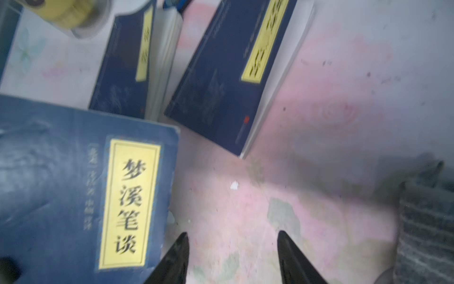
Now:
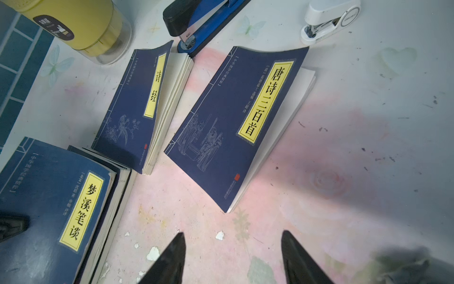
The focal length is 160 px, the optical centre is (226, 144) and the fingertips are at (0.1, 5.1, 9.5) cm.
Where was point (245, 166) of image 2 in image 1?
[253, 108]
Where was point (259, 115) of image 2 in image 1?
[262, 53]
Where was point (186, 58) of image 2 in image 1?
[174, 13]
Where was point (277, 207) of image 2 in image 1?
[289, 146]
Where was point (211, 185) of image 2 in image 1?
[220, 135]
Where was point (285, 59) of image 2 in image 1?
out of view
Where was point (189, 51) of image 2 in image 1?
[176, 7]
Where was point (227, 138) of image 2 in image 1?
[230, 87]
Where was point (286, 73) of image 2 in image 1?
[285, 4]
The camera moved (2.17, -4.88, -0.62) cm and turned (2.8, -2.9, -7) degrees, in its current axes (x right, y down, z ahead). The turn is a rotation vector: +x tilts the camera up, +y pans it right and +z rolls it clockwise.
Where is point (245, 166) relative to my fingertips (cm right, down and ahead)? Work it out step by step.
Same point in image 1: (253, 108)
Lens distortion: small, but non-square pixels can throw off triangulation
Depth by eye: about 18.8 cm
Right of the camera: about 2.2 cm
Down from the camera: about 2.4 cm
Offset = (right, down, depth) - fingertips = (2.2, 2.4, 18.8) - (0.1, 5.1, 9.5) = (2.1, -2.7, 9.3) cm
Between the fingers? no
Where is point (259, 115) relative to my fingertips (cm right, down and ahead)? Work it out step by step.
Same point in image 1: (262, 53)
Lens distortion: small, but non-square pixels can throw off triangulation
Depth by eye: about 19.6 cm
Right of the camera: about 4.0 cm
Down from the camera: about -3.4 cm
Offset = (right, down, depth) - fingertips = (4.0, -3.4, 19.6) - (0.1, 5.1, 9.5) = (3.9, -8.5, 10.1) cm
Between the fingers? no
